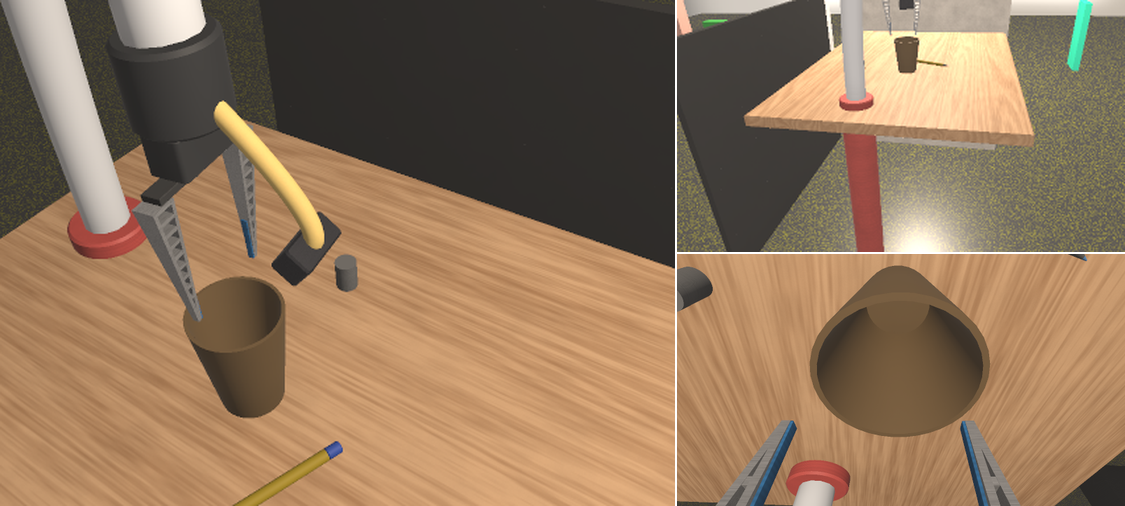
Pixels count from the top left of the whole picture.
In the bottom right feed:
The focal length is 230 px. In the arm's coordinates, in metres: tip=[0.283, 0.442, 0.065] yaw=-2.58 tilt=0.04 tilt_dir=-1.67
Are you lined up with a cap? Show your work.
Cap: at (691, 287)
Going straight down, the gripper lands at: (886, 318)
Offset right in the picture ~ -0.132 m
Offset up in the picture ~ 0.030 m
Picture right, in the arm's axes = (cos(yaw), sin(yaw)) = (cos(-2.58), sin(-2.58)) = (-0.846, -0.533)
Picture up, in the arm's axes = (-sin(yaw), cos(yaw)) = (0.533, -0.846)
Move = offset right * picture right + offset up * picture up = -0.132 * (-0.846, -0.533) + 0.030 * (0.533, -0.846) = (0.128, 0.045) m
New position = tip + move = (0.283, 0.442) + (0.128, 0.045) = (0.411, 0.487) m
Distance to move = sqrt(0.128**2 + 0.045**2) = 0.136 m
Lined up (within 0.02 m)? 0.136 >= 0.02, so no
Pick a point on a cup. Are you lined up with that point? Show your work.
Cup: at (900, 357)
Going straight down, the gripper lands at: (886, 318)
Offset right in the picture ~ 0.012 m
Offset up in the picture ~ -0.019 m
Picture right, in the arm's axes = (cos(yaw), sin(yaw)) = (cos(-2.58), sin(-2.58)) = (-0.846, -0.533)
Picture up, in the arm's axes = (-sin(yaw), cos(yaw)) = (0.533, -0.846)
Move = offset right * picture right + offset up * picture up = 0.012 * (-0.846, -0.533) + (-0.019) * (0.533, -0.846) = (-0.020, 0.010) m
New position = tip + move = (0.283, 0.442) + (-0.020, 0.010) = (0.263, 0.452) m
Distance to move = sqrt((-0.020)**2 + 0.010**2) = 0.022 m
Lined up (within 0.02 m)? 0.022 >= 0.02, so no
